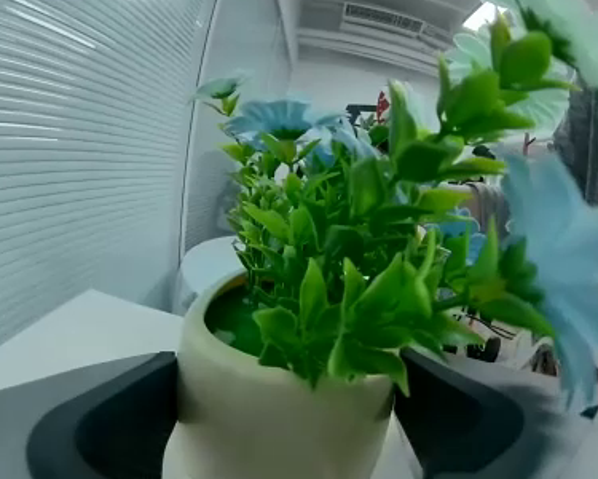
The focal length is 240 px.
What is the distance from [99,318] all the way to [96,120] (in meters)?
0.439

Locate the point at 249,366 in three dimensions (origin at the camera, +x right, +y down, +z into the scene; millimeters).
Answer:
(-17, 44, 76)

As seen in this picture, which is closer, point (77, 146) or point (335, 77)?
point (77, 146)

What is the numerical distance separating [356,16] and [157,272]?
3.038 m

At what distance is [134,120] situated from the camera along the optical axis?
0.538 metres

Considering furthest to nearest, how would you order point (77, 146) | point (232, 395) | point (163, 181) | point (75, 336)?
point (163, 181)
point (77, 146)
point (75, 336)
point (232, 395)

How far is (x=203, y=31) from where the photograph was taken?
689 millimetres

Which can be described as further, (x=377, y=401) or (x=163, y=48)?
(x=163, y=48)

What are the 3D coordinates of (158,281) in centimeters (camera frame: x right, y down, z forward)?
(-53.7, 16.5, 83.3)

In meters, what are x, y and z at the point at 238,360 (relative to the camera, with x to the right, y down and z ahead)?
(-0.021, 0.042, 0.077)

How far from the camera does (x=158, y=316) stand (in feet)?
1.346

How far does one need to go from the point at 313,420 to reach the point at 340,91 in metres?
3.426

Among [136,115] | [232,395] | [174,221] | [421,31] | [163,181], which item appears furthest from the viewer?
[421,31]

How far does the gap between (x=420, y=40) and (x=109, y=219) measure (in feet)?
11.363

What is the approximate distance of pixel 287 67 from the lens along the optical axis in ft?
7.695

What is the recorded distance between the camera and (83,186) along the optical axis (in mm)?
430

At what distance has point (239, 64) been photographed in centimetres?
111.6

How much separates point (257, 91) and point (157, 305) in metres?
1.490

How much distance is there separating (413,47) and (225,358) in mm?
3474

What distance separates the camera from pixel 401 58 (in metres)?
2.410

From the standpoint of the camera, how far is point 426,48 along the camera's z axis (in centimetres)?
225.6

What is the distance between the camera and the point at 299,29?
2.262 meters
